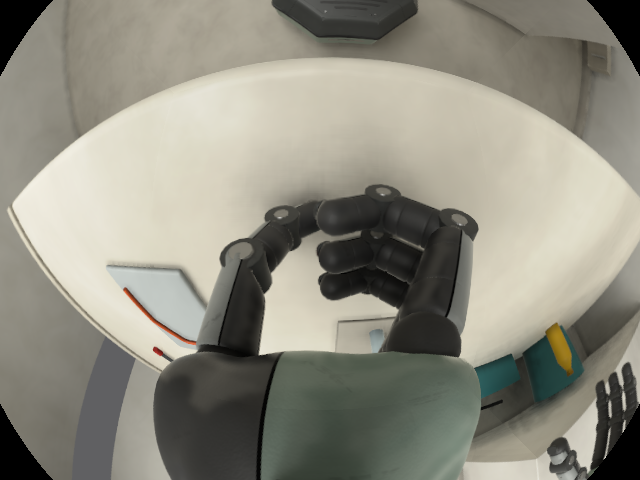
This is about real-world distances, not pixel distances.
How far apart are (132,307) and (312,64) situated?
396mm

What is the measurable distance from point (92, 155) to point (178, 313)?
0.207 meters

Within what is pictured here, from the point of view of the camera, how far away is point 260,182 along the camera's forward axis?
127 mm

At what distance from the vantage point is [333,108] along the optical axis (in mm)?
99

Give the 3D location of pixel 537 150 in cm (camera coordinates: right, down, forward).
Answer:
(17.4, -7.2, 9.9)

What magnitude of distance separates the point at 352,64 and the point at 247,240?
0.105 meters

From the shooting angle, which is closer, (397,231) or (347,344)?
(397,231)

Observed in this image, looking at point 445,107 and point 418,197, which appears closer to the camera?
point 445,107

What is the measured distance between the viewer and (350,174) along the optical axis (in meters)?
0.125

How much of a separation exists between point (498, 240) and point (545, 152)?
0.097 m

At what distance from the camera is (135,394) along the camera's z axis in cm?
68.5

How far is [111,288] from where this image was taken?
0.712 ft

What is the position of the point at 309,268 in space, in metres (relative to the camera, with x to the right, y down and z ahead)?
(-0.009, 0.023, 0.177)

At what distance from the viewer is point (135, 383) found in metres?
0.737

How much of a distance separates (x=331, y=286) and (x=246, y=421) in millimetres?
89

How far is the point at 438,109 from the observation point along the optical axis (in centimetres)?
9.5

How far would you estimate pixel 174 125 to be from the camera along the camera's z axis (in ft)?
0.322

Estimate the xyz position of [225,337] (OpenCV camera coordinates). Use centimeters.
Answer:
(-3.0, 3.1, 6.0)

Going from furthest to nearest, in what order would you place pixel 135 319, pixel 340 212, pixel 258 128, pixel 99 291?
pixel 135 319 > pixel 99 291 > pixel 258 128 > pixel 340 212

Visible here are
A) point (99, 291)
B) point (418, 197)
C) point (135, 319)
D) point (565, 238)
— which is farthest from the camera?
point (135, 319)

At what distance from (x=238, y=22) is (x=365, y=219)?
1.121 meters

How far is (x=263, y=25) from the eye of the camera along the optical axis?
0.581 meters

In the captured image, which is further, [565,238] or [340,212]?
[565,238]
